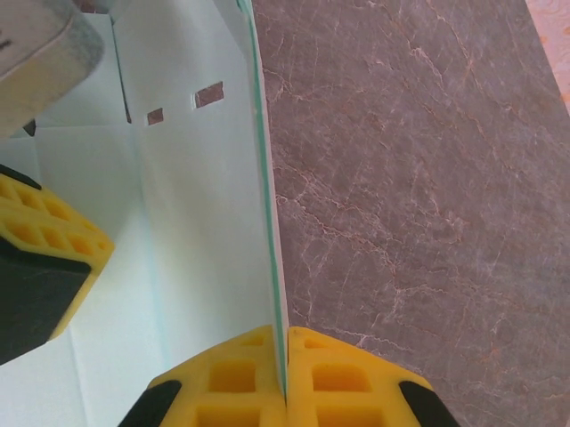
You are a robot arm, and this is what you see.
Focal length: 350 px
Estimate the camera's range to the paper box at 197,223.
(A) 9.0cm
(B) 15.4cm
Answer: (B)
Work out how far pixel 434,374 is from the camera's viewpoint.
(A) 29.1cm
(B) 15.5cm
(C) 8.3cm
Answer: (A)
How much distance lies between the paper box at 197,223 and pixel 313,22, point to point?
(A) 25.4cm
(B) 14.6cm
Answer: (B)
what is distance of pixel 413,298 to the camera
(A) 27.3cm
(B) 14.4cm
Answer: (A)
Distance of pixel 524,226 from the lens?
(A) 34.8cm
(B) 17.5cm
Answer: (A)
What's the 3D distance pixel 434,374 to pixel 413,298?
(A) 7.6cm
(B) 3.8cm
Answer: (A)
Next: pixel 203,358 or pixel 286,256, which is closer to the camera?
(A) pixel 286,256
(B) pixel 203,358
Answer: (B)
